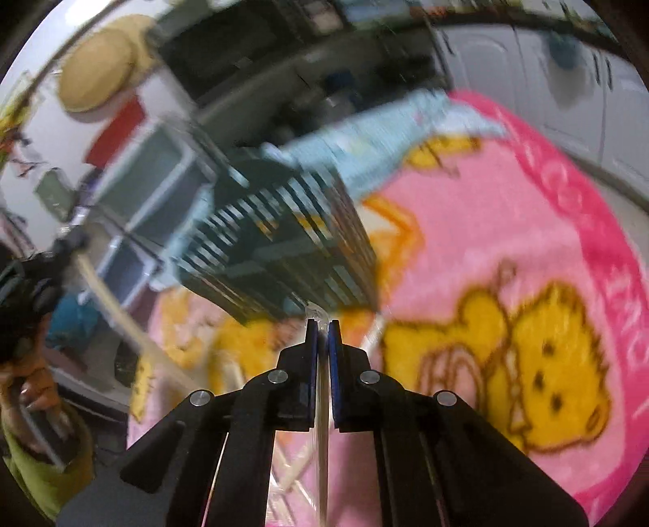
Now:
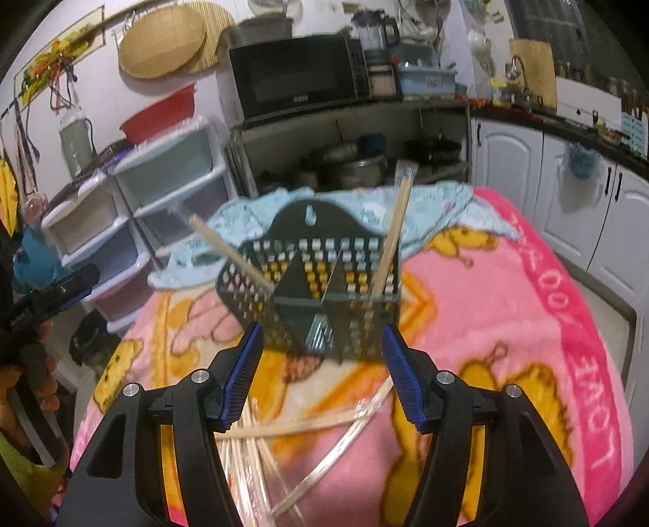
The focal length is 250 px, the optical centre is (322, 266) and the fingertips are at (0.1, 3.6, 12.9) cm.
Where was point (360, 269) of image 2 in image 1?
[314, 217]
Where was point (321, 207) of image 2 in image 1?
[245, 165]
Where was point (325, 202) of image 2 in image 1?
[250, 158]
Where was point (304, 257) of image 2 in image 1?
[255, 220]
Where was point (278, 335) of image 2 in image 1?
[252, 305]
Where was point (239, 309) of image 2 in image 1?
[206, 289]
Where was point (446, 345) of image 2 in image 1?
[438, 275]
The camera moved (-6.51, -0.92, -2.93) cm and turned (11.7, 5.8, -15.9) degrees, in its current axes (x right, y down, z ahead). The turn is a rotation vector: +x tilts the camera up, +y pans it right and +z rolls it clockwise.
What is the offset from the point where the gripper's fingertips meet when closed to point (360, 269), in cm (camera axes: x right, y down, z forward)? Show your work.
Same point in image 1: (314, 217)
Lens distortion: small
Without the rotation = (314, 217) rotated by (-11.7, -5.8, 15.9) degrees = (296, 264)
Parallax in x = 296 - 360 = -64 px
Pixels from centre = 296 - 322 = -26 px
Depth = (focal length * move right - pixels from centre * move ahead) / parallax = (250 * (-6.51) - (-26) * (-2.93)) / (-64) = (-1627.5 - 76.18) / (-64) = -1703.68 / (-64) = 26.6 cm
Right of the camera = (x - centre x) * depth / focal length = (360 - 322) * 26.6 / 250 = 4.0 cm
Down from the camera = (y - centre y) * depth / focal length = (269 - 266) * 26.6 / 250 = 0.3 cm
Offset = (right, down, depth) - fingertips = (4.0, 0.3, 26.6) - (0.1, 3.6, 12.9) = (3.9, -3.3, 13.7) cm
Between the fingers? no
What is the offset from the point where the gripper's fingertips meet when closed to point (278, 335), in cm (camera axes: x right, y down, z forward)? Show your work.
Same point in image 1: (252, 305)
Lens distortion: small
Without the rotation = (252, 305) rotated by (-11.7, -5.8, 15.9) degrees = (204, 335)
Parallax in x = 204 - 278 = -74 px
Pixels from centre = 204 - 322 = -118 px
Depth = (focal length * move right - pixels from centre * move ahead) / parallax = (250 * (-6.51) - (-118) * (-2.93)) / (-74) = (-1627.5 - 345.74) / (-74) = -1973.24 / (-74) = 26.7 cm
Right of the camera ≈ -4.9 cm
Down from the camera ≈ 7.7 cm
Offset = (right, down, depth) - fingertips = (-4.9, 7.7, 26.7) - (0.1, 3.6, 12.9) = (-5.0, 4.1, 13.8) cm
Between the fingers? no
